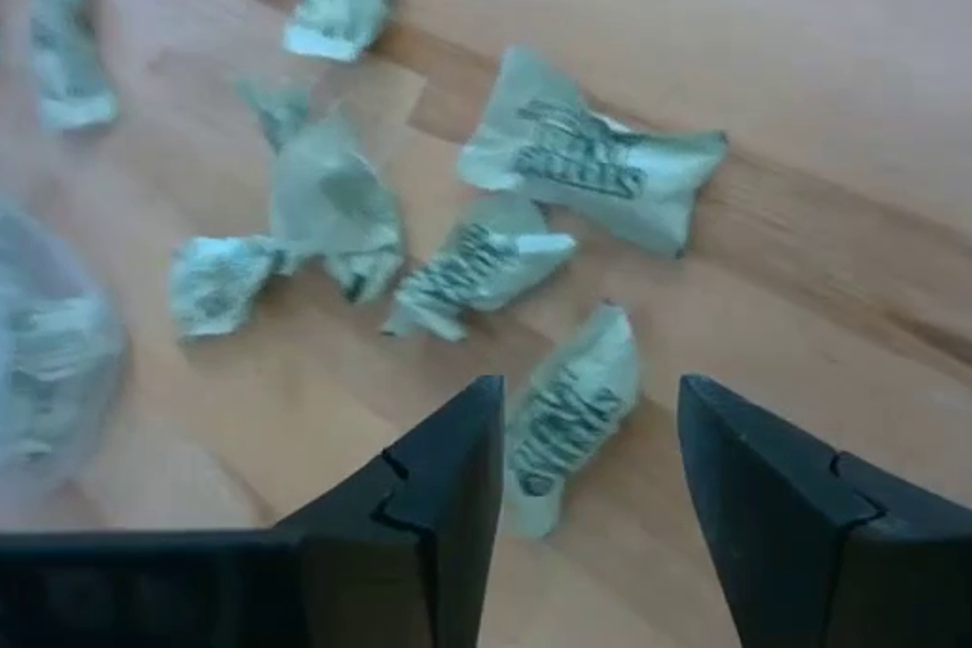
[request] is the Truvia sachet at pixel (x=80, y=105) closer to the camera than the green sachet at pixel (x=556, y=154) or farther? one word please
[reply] farther
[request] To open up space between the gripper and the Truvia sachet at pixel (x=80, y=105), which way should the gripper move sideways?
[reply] right
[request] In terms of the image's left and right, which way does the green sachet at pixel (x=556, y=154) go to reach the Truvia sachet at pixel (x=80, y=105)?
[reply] left
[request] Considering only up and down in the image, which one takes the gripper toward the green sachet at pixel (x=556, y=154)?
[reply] up
